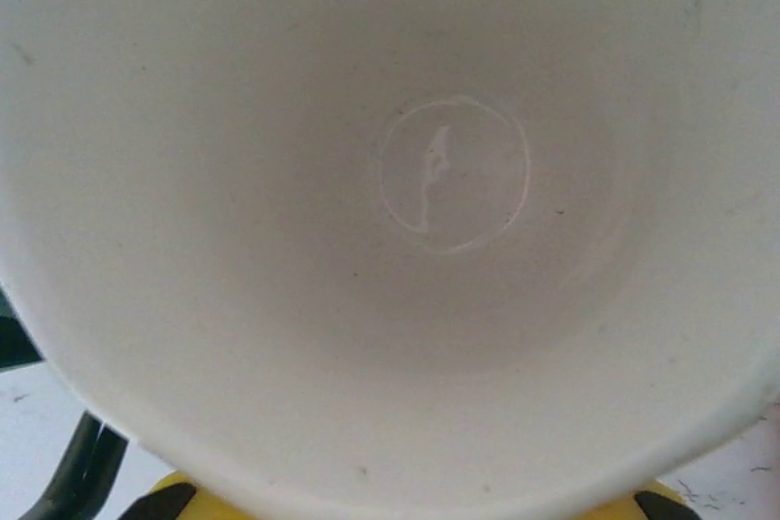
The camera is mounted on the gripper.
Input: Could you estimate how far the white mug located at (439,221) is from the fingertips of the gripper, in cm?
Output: About 5.7 centimeters from the white mug located at (439,221).
